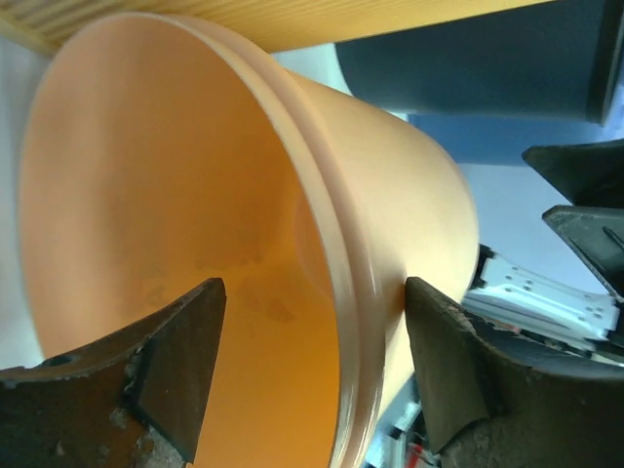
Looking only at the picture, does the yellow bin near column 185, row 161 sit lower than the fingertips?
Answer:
No.
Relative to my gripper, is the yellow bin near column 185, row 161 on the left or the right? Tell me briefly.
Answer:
Left for the yellow bin near column 185, row 161.
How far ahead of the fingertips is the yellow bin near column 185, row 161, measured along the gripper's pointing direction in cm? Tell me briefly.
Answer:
9.8 centimetres.
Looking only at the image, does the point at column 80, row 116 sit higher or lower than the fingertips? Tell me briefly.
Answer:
In the image, the point at column 80, row 116 appears higher than the fingertips.
